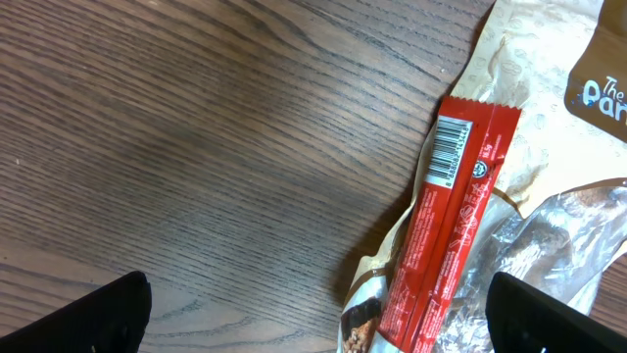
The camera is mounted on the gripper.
Q1. The barcode at (454, 127): still ahead of the fingertips after they advance 60 millimetres in the direction they face?
a: No b: Yes
A1. b

Q2. Shift the hand to face the barcode at (454, 127): how much over and up or down?
a: left 66 millimetres / up 27 millimetres b: right 66 millimetres / up 27 millimetres c: left 66 millimetres / down 27 millimetres d: right 66 millimetres / down 27 millimetres
A2. b

Q3. Work out how much the end effector should move sideways and vertically to point at the red bar wrapper at (475, 126).
a: right 74 millimetres / up 29 millimetres b: left 74 millimetres / up 29 millimetres c: right 74 millimetres / down 29 millimetres d: left 74 millimetres / down 29 millimetres
A3. a

